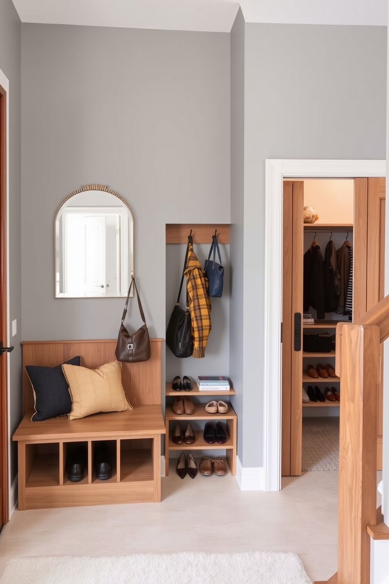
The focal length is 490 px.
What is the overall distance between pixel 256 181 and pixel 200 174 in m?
0.51

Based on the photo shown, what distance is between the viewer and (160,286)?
333cm

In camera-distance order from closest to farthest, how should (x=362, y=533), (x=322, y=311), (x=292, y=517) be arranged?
1. (x=362, y=533)
2. (x=292, y=517)
3. (x=322, y=311)

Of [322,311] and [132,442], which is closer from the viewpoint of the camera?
[132,442]

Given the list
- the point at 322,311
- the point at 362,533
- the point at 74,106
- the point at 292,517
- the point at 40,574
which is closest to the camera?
the point at 362,533

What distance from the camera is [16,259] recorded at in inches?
121

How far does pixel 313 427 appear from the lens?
14.2 ft

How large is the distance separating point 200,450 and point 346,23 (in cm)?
299

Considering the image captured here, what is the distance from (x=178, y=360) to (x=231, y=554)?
1440 mm

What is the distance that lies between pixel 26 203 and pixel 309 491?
2.59 meters

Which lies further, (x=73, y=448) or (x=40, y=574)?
(x=73, y=448)

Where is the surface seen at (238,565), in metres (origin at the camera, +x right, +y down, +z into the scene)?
(0.20, 1.27, 2.27)

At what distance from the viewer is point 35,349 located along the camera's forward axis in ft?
10.6

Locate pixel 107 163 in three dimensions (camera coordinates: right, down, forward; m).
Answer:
(-0.58, -0.86, 3.28)

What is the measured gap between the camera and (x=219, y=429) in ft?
11.2

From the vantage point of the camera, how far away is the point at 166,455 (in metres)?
3.29

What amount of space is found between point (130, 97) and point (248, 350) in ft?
6.07

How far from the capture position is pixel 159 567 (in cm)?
225

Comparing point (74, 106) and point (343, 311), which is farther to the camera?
point (343, 311)

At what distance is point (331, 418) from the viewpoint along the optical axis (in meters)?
4.57

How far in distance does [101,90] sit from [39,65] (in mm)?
415

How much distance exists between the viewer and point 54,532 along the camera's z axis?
258 cm

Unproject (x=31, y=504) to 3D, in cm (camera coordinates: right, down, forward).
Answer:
(-94, 123, 283)
